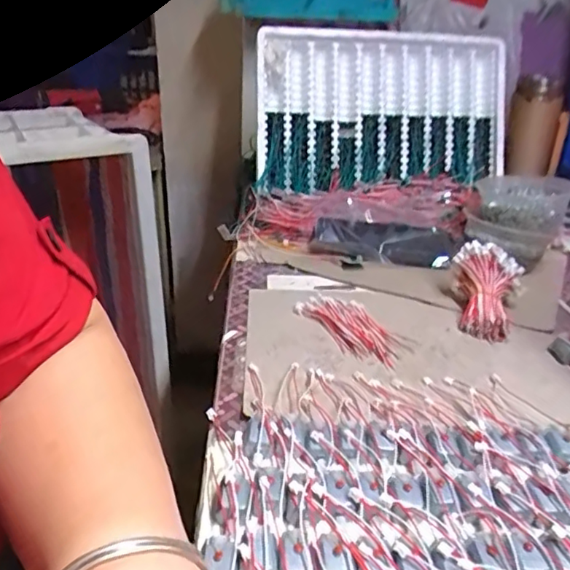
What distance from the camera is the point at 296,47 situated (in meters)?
0.767

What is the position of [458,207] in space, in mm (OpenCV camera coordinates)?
(231, -103, 735)

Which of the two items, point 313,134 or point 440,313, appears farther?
point 313,134

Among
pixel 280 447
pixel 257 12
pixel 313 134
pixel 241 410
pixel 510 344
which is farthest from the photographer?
pixel 257 12

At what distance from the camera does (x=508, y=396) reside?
0.419 meters

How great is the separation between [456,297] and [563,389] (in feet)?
0.546

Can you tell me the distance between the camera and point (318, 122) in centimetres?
77.2

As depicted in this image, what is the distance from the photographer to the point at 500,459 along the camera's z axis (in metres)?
0.342

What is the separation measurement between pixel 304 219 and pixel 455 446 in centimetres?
42.8

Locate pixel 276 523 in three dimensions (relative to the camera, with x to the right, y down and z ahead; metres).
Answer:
(-0.005, 0.129, 0.299)

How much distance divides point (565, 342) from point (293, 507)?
0.971 ft

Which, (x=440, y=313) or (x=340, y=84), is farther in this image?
(x=340, y=84)

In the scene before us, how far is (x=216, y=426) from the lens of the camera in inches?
15.24

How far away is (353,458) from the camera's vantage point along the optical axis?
0.345 meters

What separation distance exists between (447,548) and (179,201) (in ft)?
3.771

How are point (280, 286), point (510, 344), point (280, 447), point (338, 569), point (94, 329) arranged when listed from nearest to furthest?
1. point (338, 569)
2. point (94, 329)
3. point (280, 447)
4. point (510, 344)
5. point (280, 286)

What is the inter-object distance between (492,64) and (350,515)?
77.3cm

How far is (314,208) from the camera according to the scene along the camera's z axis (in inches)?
28.92

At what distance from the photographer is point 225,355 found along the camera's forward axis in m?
0.474

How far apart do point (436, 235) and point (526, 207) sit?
0.120 m

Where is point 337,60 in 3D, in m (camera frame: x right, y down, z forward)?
(0.074, -0.316, 0.777)

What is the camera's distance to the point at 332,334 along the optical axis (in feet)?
1.658

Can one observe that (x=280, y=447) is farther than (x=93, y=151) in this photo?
No
